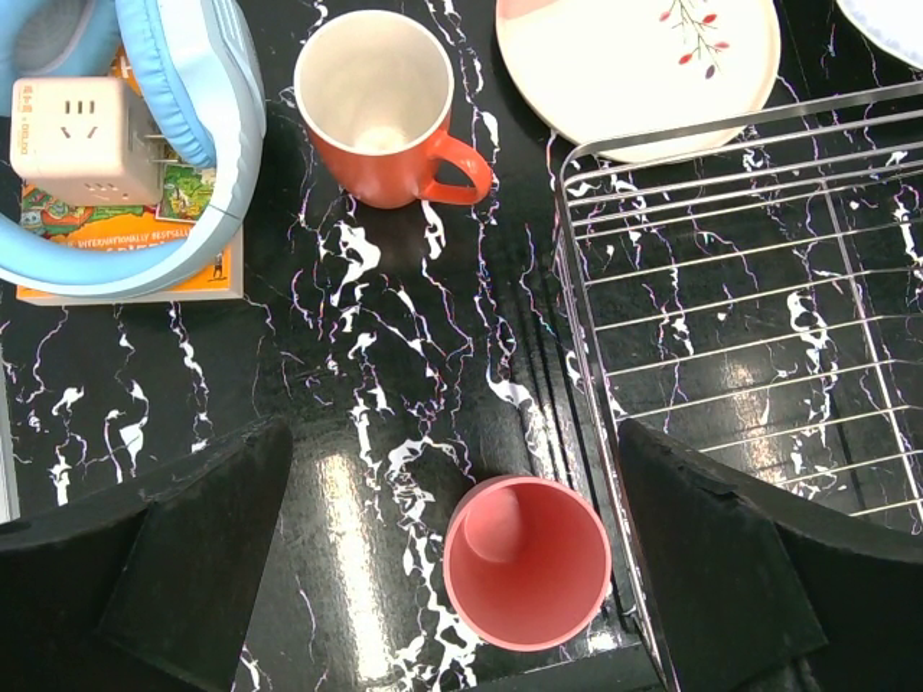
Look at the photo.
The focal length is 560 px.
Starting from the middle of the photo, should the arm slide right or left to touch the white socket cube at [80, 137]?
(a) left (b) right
(a) left
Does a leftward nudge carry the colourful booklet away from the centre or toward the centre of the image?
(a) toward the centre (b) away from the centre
(b) away from the centre
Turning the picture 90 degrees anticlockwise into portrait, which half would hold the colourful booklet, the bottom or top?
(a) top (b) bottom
(b) bottom
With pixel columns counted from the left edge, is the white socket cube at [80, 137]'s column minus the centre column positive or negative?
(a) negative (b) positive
(a) negative
